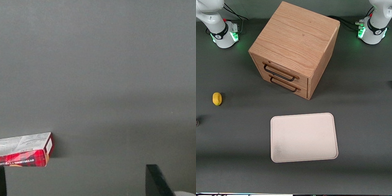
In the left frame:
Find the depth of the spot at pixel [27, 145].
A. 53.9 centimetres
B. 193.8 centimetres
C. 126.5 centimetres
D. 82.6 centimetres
A
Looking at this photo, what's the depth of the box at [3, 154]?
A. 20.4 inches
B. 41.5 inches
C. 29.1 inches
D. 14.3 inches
A
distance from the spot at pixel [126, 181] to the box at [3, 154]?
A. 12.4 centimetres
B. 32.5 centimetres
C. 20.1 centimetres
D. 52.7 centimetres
B
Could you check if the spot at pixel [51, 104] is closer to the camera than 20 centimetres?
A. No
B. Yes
A
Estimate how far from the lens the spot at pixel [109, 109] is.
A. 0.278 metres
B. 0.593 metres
B
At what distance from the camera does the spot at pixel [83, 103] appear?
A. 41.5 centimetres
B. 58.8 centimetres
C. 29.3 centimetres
B
